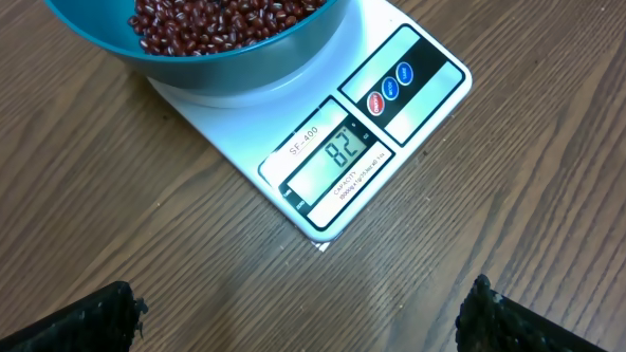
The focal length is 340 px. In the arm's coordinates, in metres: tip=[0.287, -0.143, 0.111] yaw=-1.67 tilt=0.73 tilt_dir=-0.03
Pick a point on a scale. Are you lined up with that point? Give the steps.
Scale: at (325, 158)
Where the gripper would land if it went straight down: (315, 287)
Gap right in the image ≈ 0.006 m
Gap up in the image ≈ 0.077 m
Image right, in the arm's axes = (cos(yaw), sin(yaw)) = (cos(-1.67), sin(-1.67)) = (-0.099, -0.995)
Image up, in the arm's axes = (-sin(yaw), cos(yaw)) = (0.995, -0.099)
Move = gap right · image right + gap up · image up = 0.006 · (-0.099, -0.995) + 0.077 · (0.995, -0.099) = (0.076, -0.014) m
Target = tip + move = (0.287, -0.143) + (0.076, -0.014) = (0.363, -0.157) m
Length of the move = √(0.076² + (-0.014)²) = 0.077 m
Lined up (within 0.02 m)? 0.077 ≥ 0.02, so no
